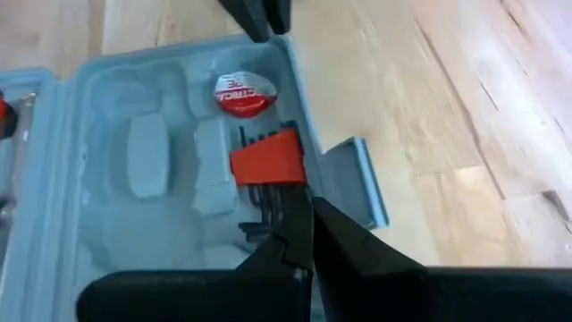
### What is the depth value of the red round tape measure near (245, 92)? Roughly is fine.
16 centimeters

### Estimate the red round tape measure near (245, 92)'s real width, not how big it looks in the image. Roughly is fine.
3 centimeters

